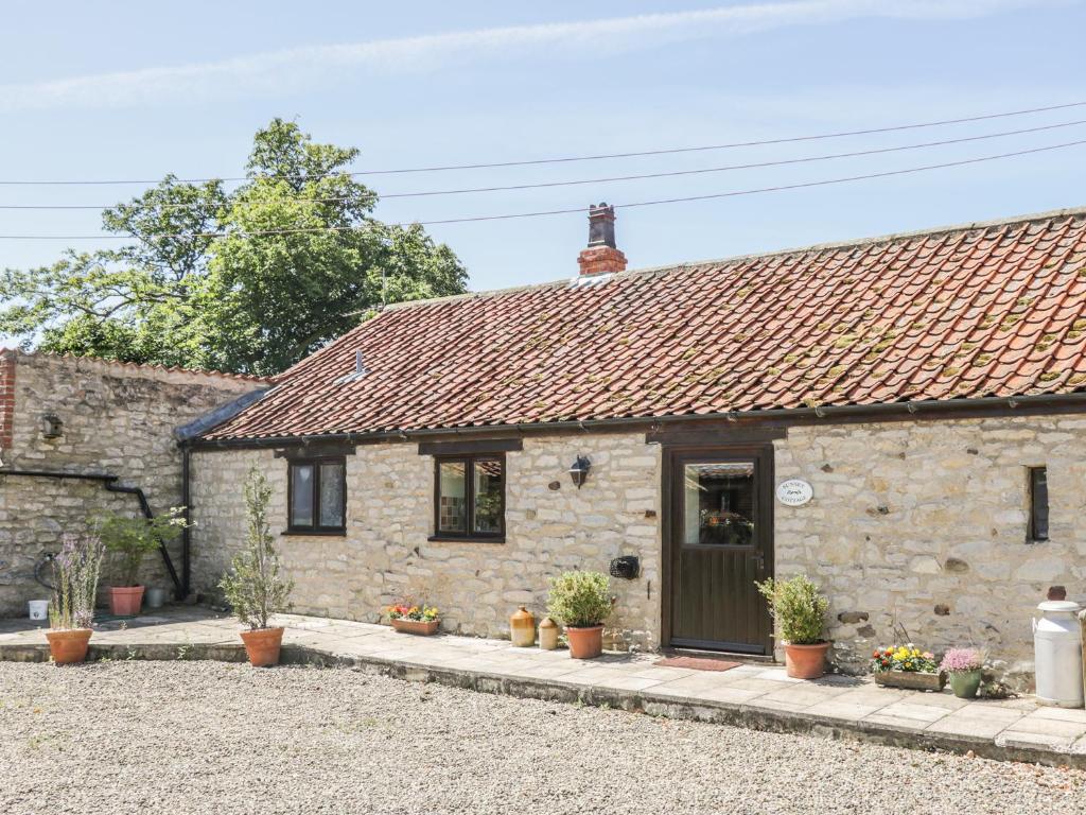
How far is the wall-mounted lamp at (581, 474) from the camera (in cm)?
1096.9
